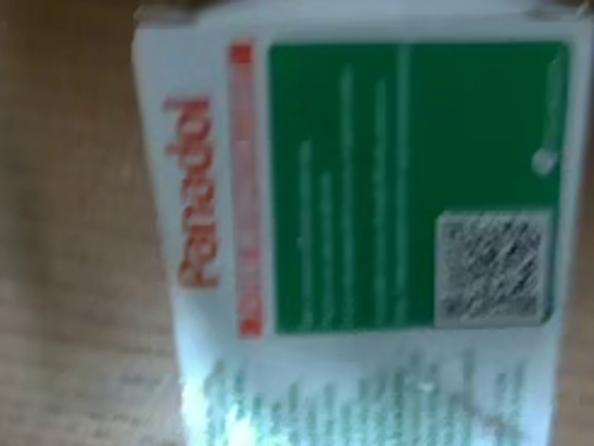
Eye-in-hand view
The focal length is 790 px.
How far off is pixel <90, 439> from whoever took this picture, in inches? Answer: around 5.2 inches
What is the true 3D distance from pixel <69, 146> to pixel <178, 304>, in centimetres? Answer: around 4.0 centimetres
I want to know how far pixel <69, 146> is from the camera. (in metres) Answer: around 0.120 metres
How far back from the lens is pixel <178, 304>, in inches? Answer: around 3.7 inches
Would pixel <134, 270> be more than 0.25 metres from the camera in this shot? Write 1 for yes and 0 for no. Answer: 0
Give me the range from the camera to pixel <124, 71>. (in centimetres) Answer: around 11.7 centimetres
